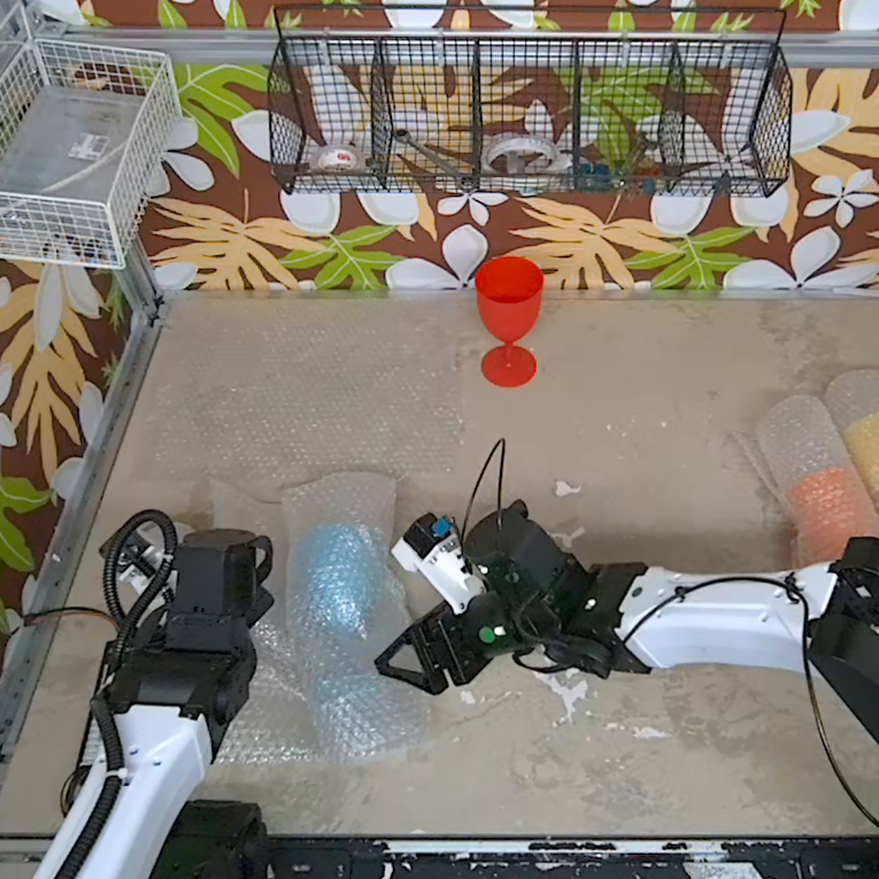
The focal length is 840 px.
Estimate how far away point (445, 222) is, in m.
1.181
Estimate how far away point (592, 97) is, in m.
0.979
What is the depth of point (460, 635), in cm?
75.6
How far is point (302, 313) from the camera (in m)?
1.213
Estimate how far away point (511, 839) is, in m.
0.787
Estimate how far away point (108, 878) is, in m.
0.465
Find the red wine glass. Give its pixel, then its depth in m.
(509, 287), 1.015 m
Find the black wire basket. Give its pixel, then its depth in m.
(406, 98), 0.995 m
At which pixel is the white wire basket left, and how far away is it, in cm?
(44, 151), 87.4 cm
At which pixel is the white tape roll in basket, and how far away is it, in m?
(508, 154), 0.979 m
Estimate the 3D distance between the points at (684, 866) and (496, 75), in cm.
84.2
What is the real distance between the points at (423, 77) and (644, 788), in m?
0.788
